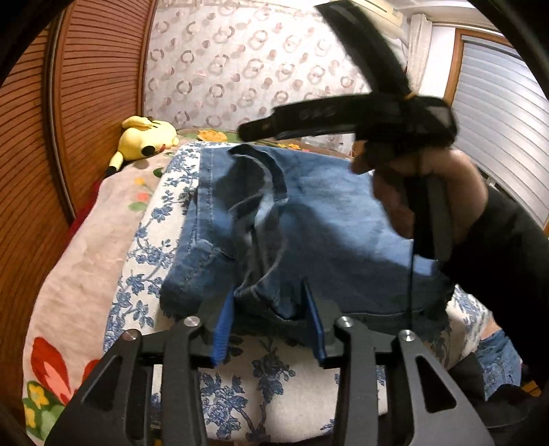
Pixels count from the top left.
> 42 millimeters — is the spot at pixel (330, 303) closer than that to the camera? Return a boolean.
false
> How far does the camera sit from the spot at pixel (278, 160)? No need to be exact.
approximately 254 millimeters
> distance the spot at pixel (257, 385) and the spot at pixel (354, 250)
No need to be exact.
approximately 161 millimeters
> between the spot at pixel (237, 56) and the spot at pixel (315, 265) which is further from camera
the spot at pixel (237, 56)
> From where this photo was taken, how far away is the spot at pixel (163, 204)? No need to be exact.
approximately 243 millimeters
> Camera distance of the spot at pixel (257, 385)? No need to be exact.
approximately 120 millimeters
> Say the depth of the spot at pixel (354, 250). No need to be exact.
approximately 212 millimeters
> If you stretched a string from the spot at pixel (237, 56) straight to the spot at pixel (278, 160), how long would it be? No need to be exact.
approximately 1922 millimeters
